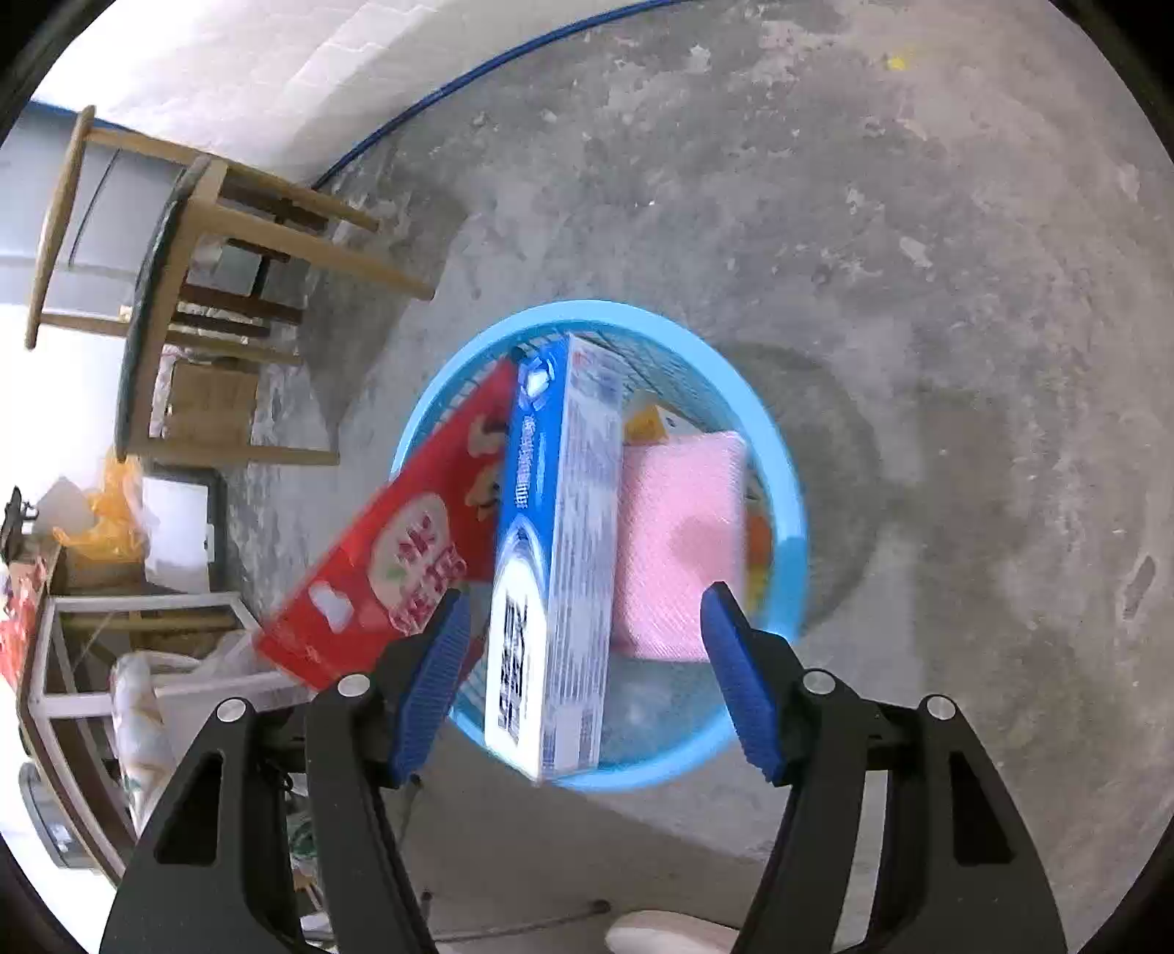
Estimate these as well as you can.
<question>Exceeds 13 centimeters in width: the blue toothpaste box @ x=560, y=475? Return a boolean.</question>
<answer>False</answer>
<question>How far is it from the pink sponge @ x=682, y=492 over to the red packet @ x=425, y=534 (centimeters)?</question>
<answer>12.0 centimeters</answer>
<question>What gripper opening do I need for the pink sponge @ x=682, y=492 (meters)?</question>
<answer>0.058 meters</answer>
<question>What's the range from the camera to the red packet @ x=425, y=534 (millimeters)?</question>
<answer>201 millimeters</answer>
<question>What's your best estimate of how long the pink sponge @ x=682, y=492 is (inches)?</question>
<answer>4.1 inches</answer>
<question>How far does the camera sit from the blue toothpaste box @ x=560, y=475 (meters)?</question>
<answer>0.186 meters</answer>
